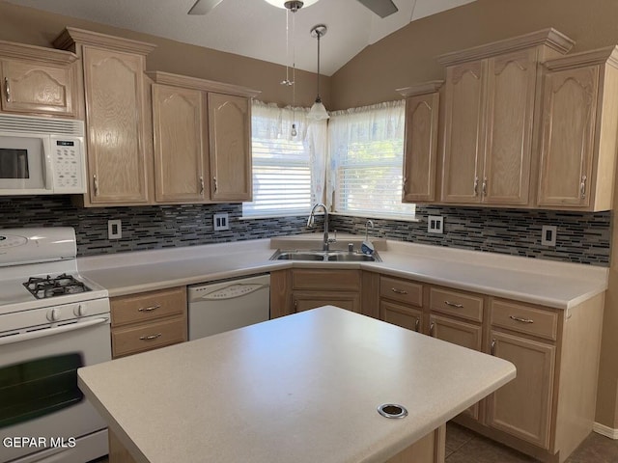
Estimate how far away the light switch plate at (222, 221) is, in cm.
342.2
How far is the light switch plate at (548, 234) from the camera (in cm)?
267.0
